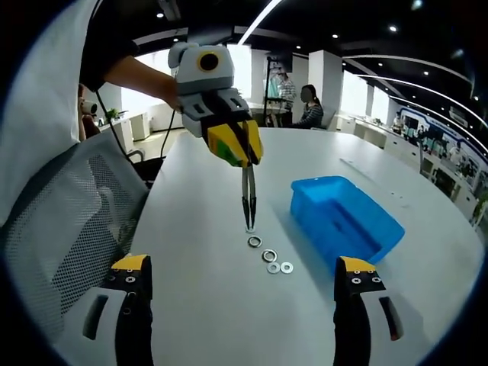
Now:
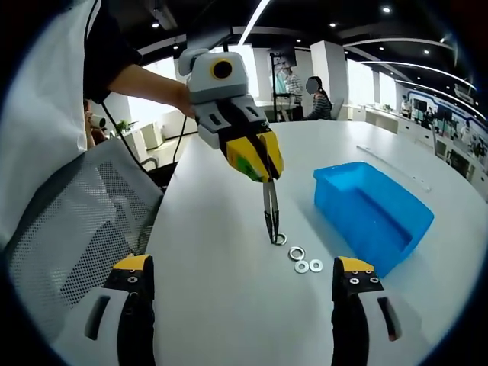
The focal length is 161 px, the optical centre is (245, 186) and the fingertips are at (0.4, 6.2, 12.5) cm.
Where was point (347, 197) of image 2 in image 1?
[321, 209]
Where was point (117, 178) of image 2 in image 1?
[106, 171]
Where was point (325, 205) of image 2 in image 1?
[300, 214]
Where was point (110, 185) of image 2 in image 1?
[99, 177]
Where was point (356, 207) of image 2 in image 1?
[330, 217]
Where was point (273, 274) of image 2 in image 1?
[247, 272]
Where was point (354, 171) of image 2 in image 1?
[331, 185]
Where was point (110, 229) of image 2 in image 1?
[97, 221]
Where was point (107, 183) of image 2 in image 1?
[96, 175]
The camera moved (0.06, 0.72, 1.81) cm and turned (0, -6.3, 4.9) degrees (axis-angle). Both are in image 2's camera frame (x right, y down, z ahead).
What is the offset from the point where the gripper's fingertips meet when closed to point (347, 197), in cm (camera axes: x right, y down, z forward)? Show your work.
Same point in image 1: (321, 209)
Lens distortion: too large to triangulate
Depth ~ 15.3 cm
Right of the camera ~ 11.3 cm
Down from the camera ~ 1.3 cm
Offset = (right, down, depth) - fingertips = (11.3, 1.3, 15.3) - (0.4, 6.2, 12.5) = (10.9, -4.9, 2.8) cm
Would the fingertips close on that exact spot? no
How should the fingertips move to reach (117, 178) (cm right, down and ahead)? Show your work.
Same point in image 1: (106, 171)
Lens distortion: too large to triangulate
Depth ~ 21.8 cm
Right of the camera ~ -22.3 cm
Down from the camera ~ -1.4 cm
Offset = (right, down, depth) - fingertips = (-22.3, -1.4, 21.8) - (0.4, 6.2, 12.5) = (-22.7, -7.6, 9.3) cm
Would the fingertips close on that exact spot? no
